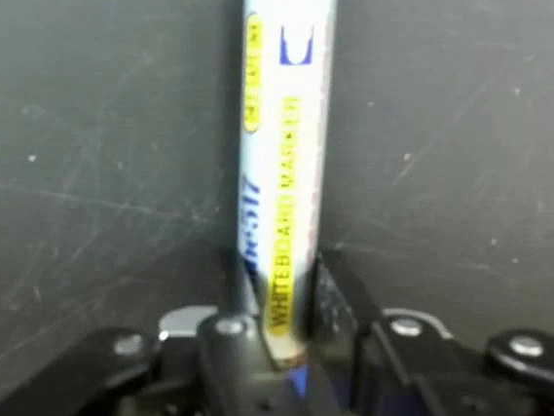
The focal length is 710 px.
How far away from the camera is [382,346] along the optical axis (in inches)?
5.10

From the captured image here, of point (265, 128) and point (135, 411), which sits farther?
point (265, 128)

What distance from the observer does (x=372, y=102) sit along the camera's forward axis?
0.175 metres

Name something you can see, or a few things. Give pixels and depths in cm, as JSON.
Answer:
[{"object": "blue marker", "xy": [287, 138], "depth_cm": 15.4}]

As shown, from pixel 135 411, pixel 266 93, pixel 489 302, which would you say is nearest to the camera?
pixel 135 411

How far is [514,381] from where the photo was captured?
12.5 cm

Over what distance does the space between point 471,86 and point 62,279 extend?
0.108 m

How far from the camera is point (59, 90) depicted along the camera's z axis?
0.159 m

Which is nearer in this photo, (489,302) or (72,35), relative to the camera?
(72,35)

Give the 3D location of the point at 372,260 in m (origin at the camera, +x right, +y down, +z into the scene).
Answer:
(0.023, 0.013, 0.187)

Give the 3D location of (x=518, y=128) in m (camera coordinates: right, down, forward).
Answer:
(0.056, -0.019, 0.183)

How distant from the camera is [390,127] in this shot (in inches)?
6.98

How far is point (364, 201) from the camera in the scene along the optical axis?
0.596ft

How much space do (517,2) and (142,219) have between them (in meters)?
0.099

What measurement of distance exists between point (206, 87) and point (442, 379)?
3.42 inches

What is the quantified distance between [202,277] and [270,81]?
0.182 feet

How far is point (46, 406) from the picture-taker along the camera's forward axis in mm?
100

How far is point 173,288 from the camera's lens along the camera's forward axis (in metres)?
0.179
